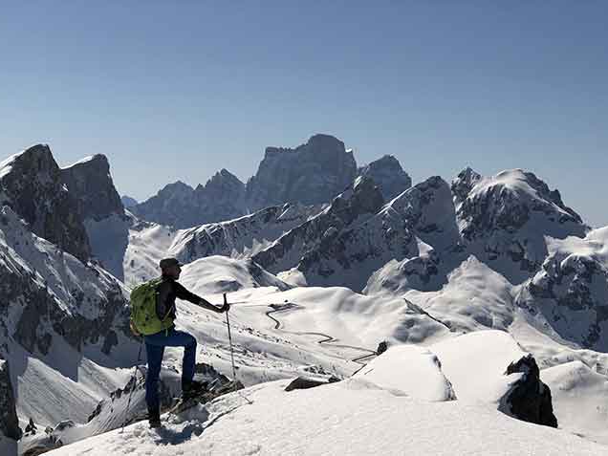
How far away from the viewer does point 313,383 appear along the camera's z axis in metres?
21.8

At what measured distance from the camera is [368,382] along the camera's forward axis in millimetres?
20573

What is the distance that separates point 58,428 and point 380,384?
36.1m

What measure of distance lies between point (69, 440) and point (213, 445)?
34548 millimetres

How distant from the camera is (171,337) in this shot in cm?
1732

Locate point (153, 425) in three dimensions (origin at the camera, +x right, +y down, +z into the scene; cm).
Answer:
(-412, 542, 1736)

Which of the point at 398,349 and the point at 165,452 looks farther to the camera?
the point at 398,349

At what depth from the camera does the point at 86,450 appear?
1623cm

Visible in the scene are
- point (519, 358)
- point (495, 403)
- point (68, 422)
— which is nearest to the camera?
point (495, 403)

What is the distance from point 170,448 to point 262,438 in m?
2.27

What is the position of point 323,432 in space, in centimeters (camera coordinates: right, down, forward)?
(49, 515, 1587)

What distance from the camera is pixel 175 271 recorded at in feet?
57.8

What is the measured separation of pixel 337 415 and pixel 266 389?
4.07 metres

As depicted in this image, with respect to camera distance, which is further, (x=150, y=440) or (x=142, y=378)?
(x=142, y=378)

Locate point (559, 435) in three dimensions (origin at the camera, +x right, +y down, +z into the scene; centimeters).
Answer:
(688, 559, 1688)

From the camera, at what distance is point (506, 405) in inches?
1170

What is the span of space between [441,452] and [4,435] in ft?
257

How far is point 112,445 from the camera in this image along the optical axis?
1614cm

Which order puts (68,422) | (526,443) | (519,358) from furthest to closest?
1. (68,422)
2. (519,358)
3. (526,443)

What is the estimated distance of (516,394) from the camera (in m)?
30.4

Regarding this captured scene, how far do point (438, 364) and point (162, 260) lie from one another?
13.4 meters

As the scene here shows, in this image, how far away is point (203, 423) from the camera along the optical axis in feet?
56.9

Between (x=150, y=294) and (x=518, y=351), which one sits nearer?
(x=150, y=294)
